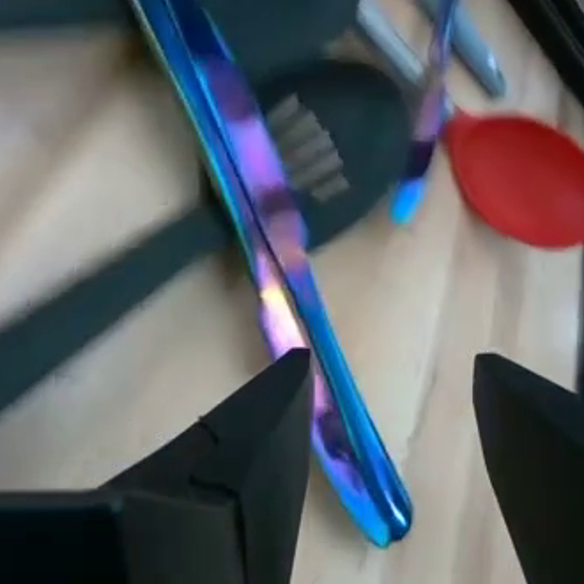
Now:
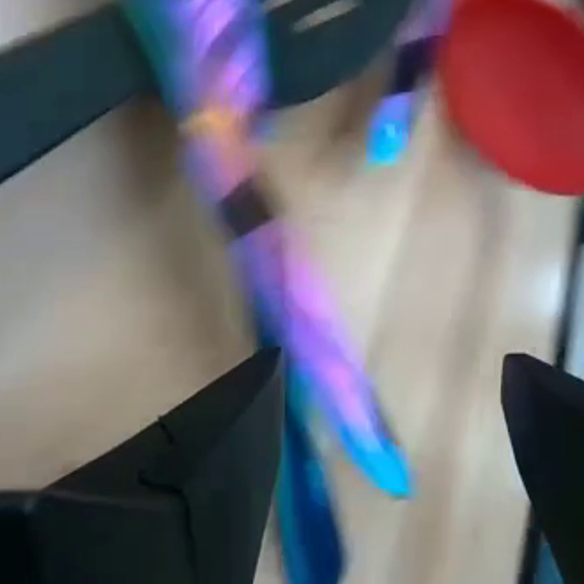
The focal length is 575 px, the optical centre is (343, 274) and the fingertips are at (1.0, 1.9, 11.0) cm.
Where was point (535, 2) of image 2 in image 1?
[522, 118]
